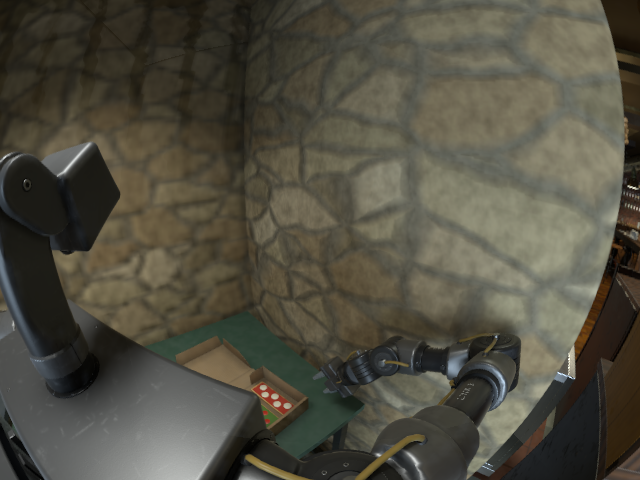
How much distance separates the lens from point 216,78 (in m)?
0.879

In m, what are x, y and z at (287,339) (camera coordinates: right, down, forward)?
(-0.146, 0.446, 1.093)

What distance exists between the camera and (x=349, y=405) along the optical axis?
28.51 inches

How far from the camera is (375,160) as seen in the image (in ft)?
1.932

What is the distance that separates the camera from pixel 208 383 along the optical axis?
0.581 feet

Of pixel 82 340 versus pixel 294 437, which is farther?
pixel 294 437

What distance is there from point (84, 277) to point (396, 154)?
114.1 cm

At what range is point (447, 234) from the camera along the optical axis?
1.618 feet

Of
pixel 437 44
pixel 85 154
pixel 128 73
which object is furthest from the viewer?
pixel 128 73

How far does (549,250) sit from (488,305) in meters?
0.172

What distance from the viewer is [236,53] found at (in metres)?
0.894

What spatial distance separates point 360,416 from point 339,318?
1.434 feet

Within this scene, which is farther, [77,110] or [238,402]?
[77,110]

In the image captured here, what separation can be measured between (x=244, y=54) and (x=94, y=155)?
3.581 feet

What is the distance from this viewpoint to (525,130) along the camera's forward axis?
0.327 meters

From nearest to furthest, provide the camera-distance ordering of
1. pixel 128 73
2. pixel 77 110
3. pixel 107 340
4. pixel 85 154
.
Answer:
1. pixel 85 154
2. pixel 107 340
3. pixel 77 110
4. pixel 128 73

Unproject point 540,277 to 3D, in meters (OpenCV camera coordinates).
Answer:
(0.411, 0.070, 0.354)

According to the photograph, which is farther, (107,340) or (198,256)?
(198,256)

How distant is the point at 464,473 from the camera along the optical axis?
13.4cm

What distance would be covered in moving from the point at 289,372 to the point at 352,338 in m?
0.298

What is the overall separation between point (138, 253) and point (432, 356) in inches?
40.93

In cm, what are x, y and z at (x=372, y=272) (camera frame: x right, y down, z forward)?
(13.8, 8.5, 66.6)

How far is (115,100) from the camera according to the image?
634 mm
